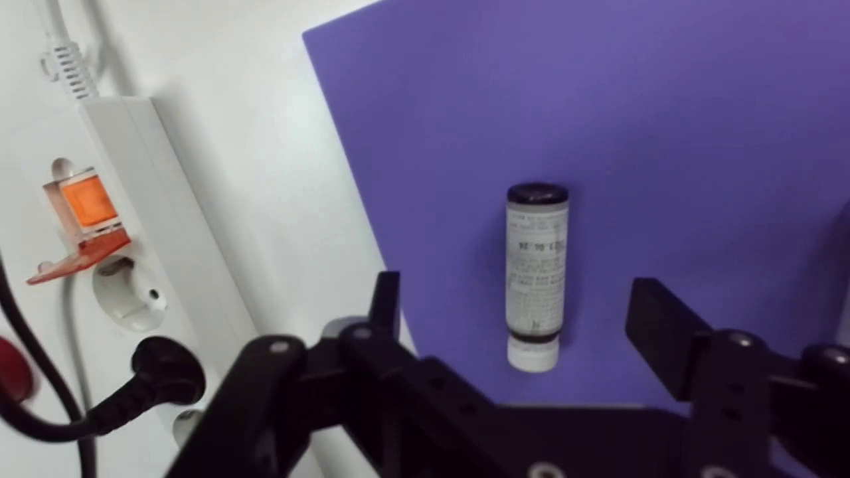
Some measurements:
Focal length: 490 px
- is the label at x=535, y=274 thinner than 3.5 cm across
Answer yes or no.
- yes
